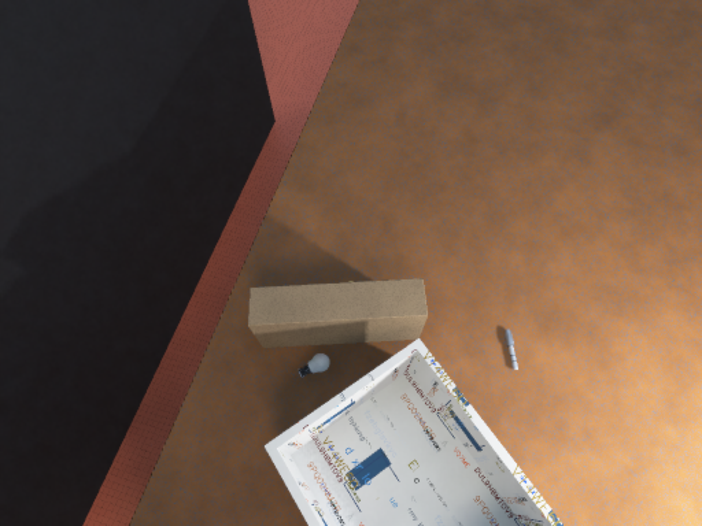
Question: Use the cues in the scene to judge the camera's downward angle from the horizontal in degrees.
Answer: 64°

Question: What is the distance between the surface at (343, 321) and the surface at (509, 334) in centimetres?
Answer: 22.1cm

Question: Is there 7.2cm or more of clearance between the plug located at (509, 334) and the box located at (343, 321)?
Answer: yes

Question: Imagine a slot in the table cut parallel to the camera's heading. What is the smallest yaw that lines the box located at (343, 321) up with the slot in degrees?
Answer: 89°

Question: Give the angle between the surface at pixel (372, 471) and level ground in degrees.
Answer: 0°

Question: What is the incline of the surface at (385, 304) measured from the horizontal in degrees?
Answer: 0°

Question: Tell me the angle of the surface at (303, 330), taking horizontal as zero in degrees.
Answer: 90°

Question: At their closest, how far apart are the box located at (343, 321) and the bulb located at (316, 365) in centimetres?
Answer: 1.4cm

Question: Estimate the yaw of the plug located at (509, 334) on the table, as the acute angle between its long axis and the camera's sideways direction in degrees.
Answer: 86°

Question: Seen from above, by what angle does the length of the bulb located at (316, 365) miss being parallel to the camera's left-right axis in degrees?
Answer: 29°

